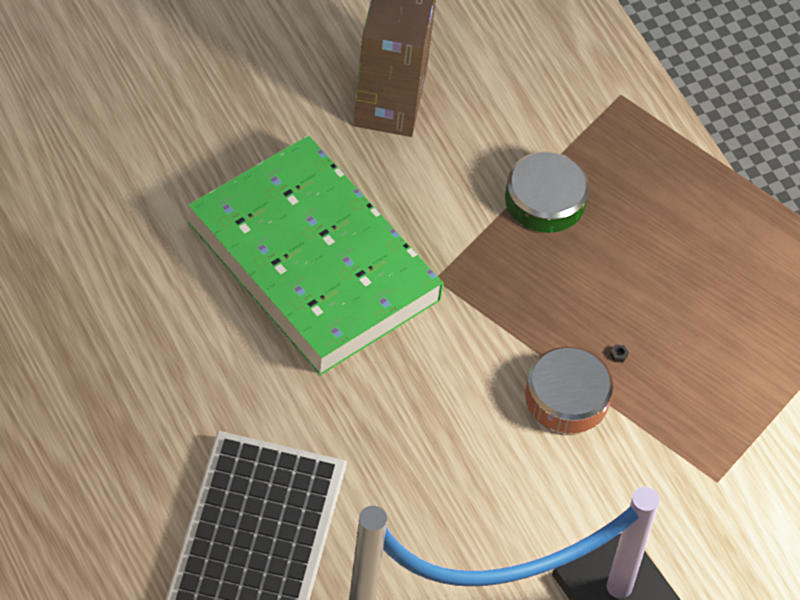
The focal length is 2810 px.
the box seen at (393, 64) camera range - 2.88 m
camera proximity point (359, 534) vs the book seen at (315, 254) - Point (359, 534)
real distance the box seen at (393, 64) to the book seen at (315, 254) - 0.21 m
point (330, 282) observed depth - 2.83 m
